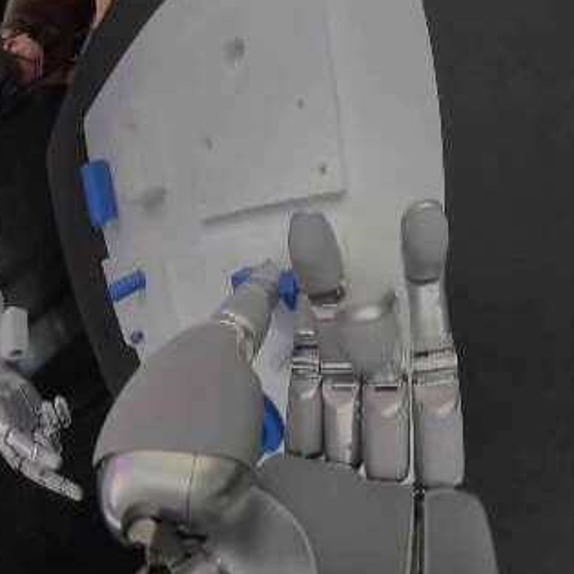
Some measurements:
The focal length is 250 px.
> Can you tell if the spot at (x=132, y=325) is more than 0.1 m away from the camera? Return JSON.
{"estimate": true}
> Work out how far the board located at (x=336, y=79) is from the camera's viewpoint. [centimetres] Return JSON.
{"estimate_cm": 11.1}
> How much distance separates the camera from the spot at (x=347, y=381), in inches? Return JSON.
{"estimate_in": 3.6}
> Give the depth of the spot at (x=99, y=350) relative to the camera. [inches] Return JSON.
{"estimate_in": 18.6}
